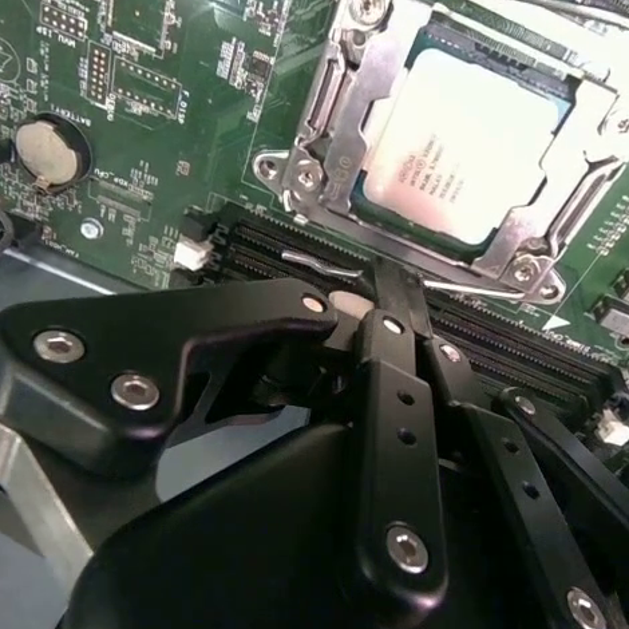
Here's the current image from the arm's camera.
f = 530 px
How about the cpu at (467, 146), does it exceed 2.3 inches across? no
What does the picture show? A black robotic gripper reaches over a green circuit board with a processor in a metal socket frame, black memory slots and a round coin battery.
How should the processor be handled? Gently, by its edges.
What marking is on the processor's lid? It has several short lines of small printed text.
